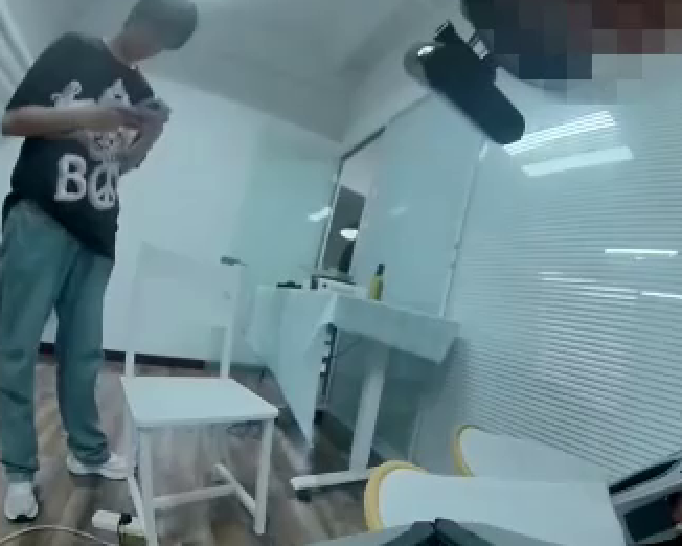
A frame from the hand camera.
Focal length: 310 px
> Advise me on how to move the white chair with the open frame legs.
Grip it firmly by the frame and lift it rather than dragging it, keeping clear of the person standing nearby.
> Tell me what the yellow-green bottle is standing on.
The table with a pale cloth
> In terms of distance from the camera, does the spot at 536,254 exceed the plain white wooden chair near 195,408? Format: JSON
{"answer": true}
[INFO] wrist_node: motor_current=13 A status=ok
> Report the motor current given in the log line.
13 A
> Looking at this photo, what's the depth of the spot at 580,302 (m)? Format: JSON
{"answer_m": 0.82}
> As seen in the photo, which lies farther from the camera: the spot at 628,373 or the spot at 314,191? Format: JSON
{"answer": "spot at 314,191"}
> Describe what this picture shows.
A person in a black printed T-shirt and jeans stands looking down at something in their hands, in a room with a white chair, a cloth-covered table and glass panels.
